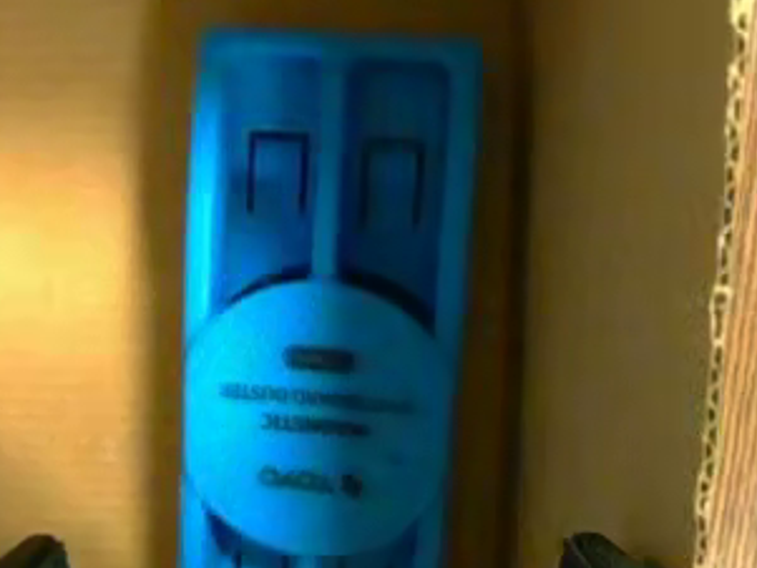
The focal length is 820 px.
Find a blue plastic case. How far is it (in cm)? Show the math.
Location: (335, 116)
Edges: (186, 367), (455, 389)
Size in the image = √((455 - 186)² + (389 - 367)²) = 270 px
Physical size ≈ 5.0 cm
Distance from the camera = focal length · physical size / size in the image = 820 · 5.0 / 270 = 15.2 cm
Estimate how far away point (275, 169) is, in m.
0.150
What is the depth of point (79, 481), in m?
0.191
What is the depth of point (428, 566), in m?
0.162
